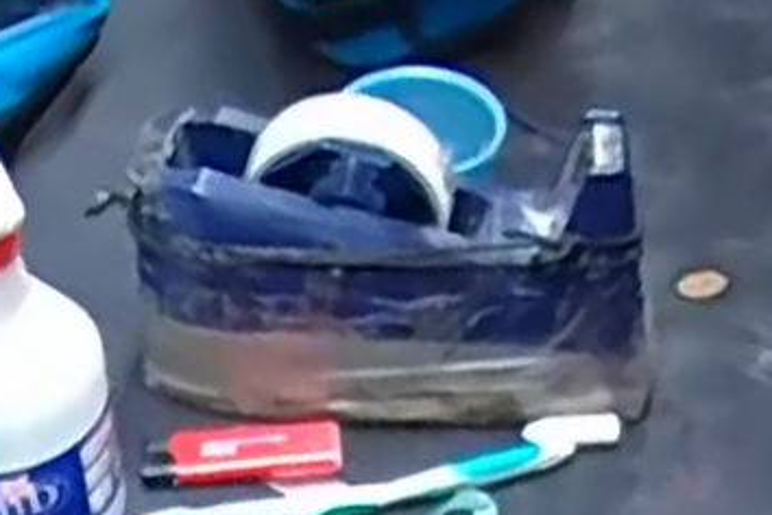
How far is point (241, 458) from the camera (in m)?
0.569
